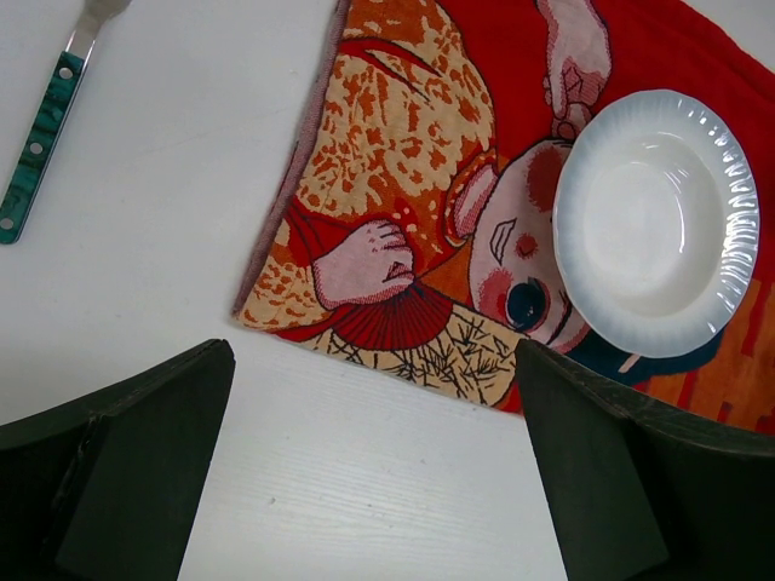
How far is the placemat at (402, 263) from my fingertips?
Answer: 192 mm
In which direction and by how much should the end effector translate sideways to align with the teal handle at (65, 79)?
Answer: 180 mm to the left
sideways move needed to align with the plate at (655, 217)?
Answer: 232 mm to the right
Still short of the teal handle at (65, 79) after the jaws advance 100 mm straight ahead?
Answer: yes
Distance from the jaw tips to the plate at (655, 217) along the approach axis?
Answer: 223 mm
